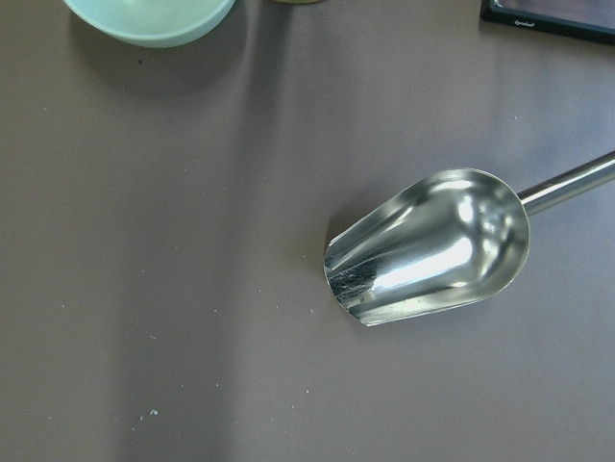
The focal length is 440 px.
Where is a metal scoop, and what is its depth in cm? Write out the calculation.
Location: (445, 244)
Edges: (459, 170), (490, 296)
Span in the image = sqrt((490 - 459)^2 + (296 - 170)^2) = 130 px
Physical span: about 9.5 cm
Distance = focal length * physical span / span in the image = 440 * 9.5 / 130 = 32.2 cm
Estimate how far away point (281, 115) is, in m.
0.351
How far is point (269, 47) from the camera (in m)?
0.351
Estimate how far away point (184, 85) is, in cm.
34.7
